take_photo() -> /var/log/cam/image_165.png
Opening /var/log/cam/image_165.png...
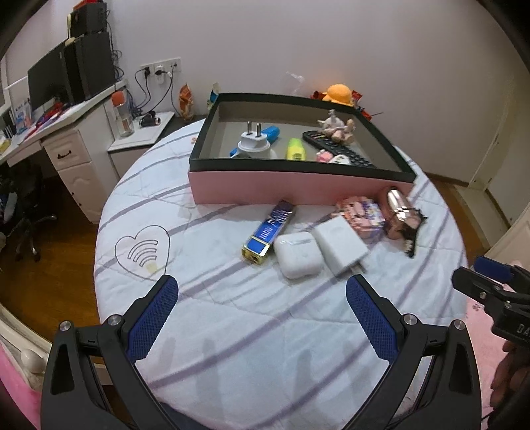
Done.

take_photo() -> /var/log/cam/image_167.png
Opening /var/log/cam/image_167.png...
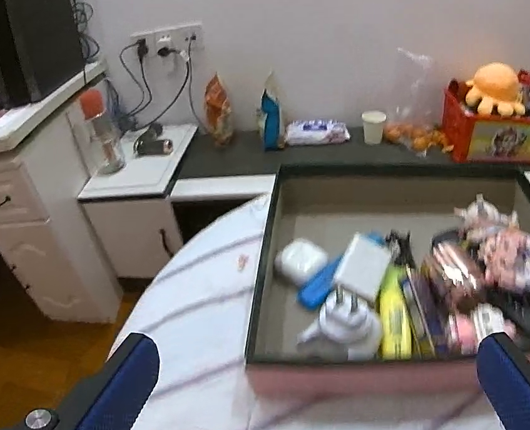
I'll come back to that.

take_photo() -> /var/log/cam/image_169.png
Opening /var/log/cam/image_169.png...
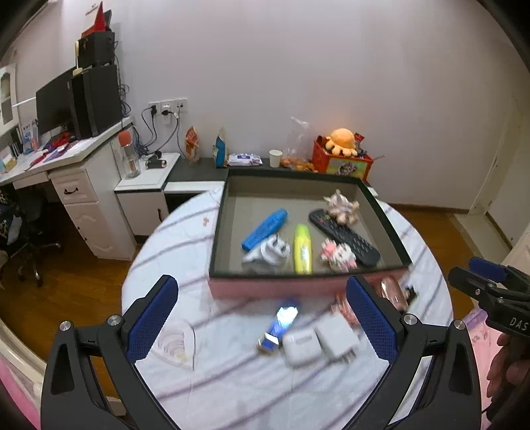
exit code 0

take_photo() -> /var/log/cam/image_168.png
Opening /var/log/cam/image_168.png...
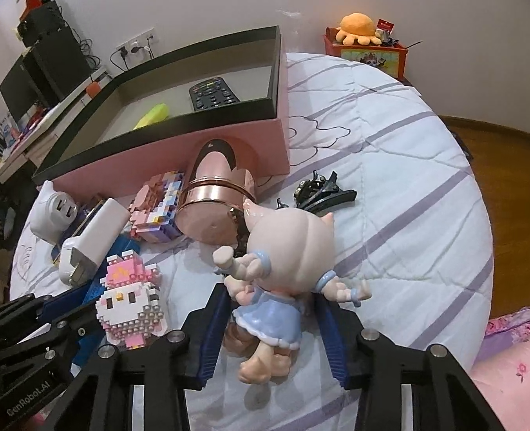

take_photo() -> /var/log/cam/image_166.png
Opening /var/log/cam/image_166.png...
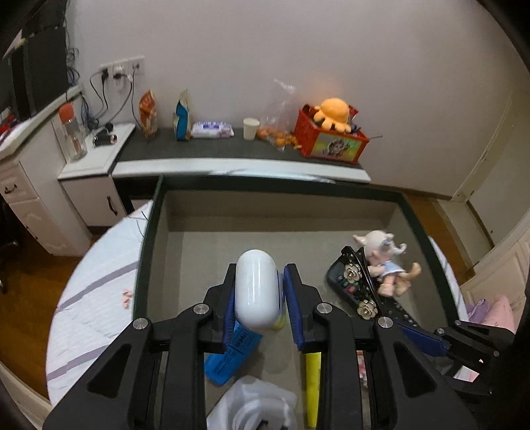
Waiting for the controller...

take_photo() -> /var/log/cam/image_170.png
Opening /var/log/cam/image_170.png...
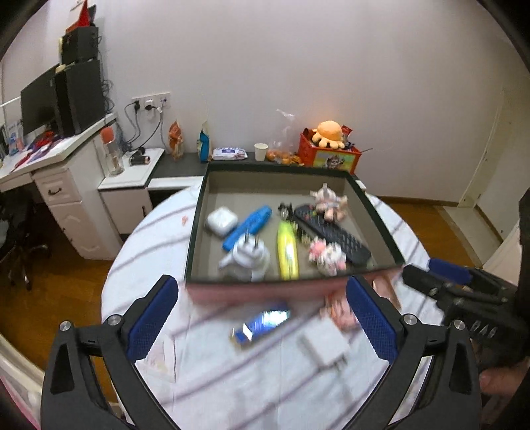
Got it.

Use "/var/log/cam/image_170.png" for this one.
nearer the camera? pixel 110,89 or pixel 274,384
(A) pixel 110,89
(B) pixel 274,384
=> B
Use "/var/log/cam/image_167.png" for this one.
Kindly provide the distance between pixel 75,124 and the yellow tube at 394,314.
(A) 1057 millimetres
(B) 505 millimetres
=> A
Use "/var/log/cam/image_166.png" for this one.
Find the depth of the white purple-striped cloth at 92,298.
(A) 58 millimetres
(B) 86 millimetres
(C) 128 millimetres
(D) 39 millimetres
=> C
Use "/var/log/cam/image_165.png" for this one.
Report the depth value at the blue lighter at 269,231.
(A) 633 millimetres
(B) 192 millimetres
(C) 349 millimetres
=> B
